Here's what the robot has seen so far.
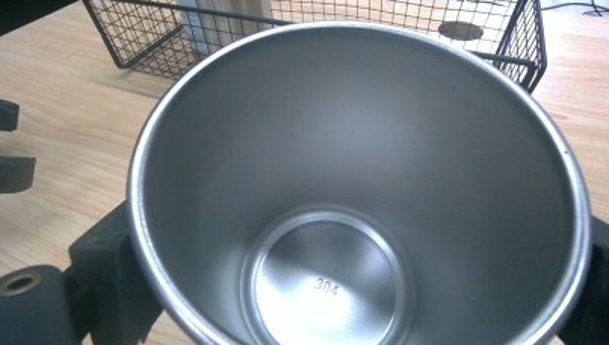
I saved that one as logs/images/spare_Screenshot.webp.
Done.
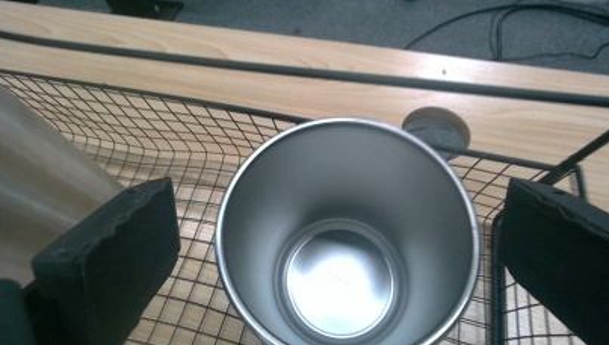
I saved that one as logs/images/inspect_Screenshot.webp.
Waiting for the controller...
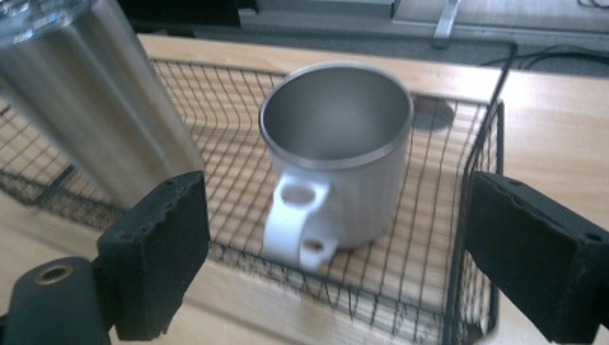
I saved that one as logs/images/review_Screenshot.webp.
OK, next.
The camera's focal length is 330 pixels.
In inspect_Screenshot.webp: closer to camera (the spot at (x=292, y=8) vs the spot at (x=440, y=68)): The spot at (x=440, y=68).
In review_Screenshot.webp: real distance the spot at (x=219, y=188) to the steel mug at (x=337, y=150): 4.5 in.
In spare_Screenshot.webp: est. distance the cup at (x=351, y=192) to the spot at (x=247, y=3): 9.4 in.
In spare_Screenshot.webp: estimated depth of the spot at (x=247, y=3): 11.4 in.
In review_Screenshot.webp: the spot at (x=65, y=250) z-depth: 10.9 in.
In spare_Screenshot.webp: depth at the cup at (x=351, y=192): 5.0 in.
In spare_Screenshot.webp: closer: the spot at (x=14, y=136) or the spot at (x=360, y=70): The spot at (x=360, y=70).
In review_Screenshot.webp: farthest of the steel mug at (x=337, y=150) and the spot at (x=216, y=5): The spot at (x=216, y=5).
